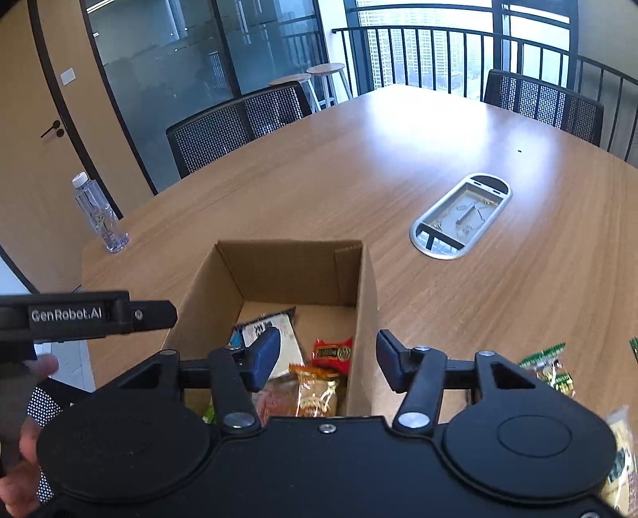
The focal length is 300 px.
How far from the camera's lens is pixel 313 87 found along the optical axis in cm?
186.3

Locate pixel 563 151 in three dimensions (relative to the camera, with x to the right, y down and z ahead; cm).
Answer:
(57.4, -27.4, 51.4)

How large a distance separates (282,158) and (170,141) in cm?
38.7

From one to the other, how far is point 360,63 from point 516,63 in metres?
1.223

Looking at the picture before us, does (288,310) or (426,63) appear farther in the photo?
(426,63)

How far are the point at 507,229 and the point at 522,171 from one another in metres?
0.202

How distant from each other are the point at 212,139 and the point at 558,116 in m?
1.122

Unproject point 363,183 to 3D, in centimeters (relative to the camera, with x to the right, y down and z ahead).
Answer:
(6.4, -14.1, 50.2)

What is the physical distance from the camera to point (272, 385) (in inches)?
9.79

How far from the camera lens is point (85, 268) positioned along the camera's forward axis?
0.482m

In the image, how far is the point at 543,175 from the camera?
0.455 metres

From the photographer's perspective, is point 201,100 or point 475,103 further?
point 201,100

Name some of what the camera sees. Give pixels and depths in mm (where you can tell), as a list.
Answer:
- red packet [333, 350]: 251 mm
- metal cable hatch [458, 215]
- open cardboard box [291, 271]: 298 mm

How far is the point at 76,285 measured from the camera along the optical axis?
1539 millimetres

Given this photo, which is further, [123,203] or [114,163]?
[123,203]

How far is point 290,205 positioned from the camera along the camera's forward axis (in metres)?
0.488

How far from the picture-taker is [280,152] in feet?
2.128

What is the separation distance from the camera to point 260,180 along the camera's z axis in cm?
57.0
